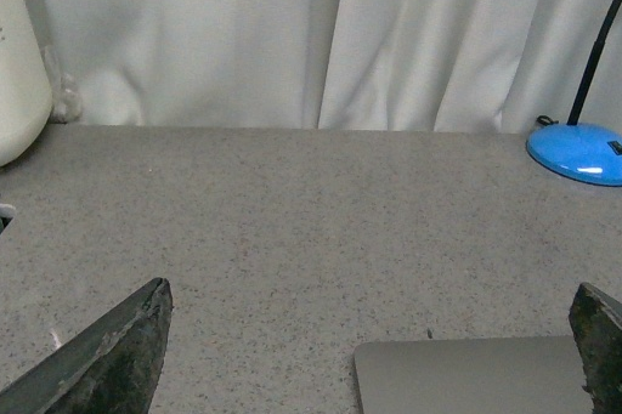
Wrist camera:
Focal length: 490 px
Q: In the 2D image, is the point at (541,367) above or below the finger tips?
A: Below.
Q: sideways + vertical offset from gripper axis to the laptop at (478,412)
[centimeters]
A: Right: 8.9 centimetres, down: 19.6 centimetres.
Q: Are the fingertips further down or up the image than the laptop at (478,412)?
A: Up.
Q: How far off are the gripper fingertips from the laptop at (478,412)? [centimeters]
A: 24.6 centimetres.
